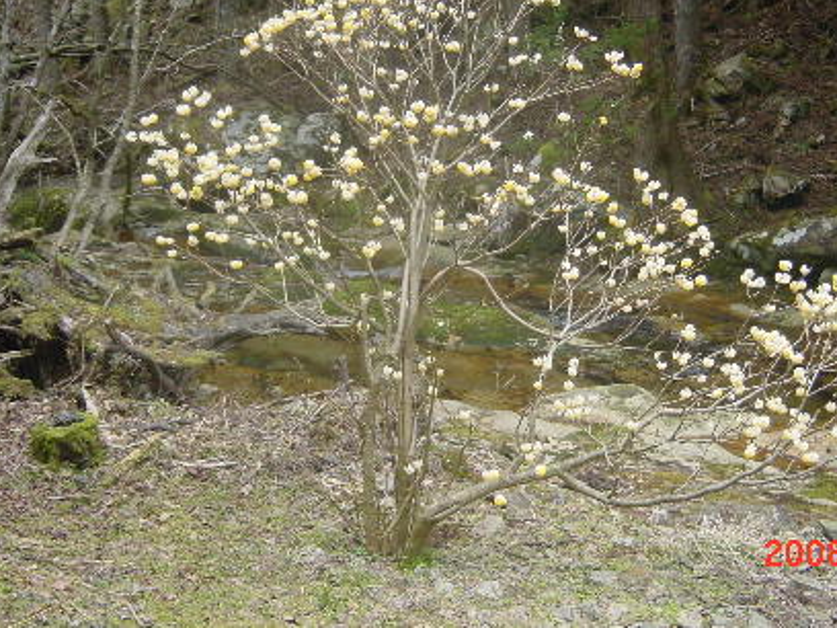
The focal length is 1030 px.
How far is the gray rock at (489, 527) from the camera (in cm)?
525.2
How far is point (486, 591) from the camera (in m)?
4.488
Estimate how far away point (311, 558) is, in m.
4.555
